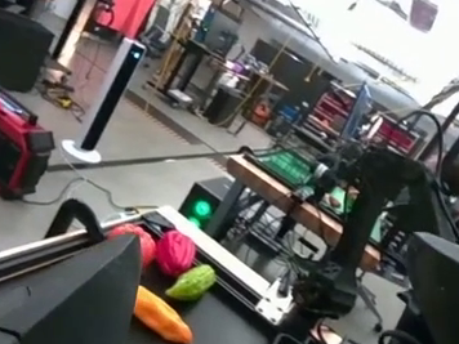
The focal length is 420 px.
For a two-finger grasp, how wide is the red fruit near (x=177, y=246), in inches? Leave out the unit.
3
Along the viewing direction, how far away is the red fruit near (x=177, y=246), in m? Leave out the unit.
0.76
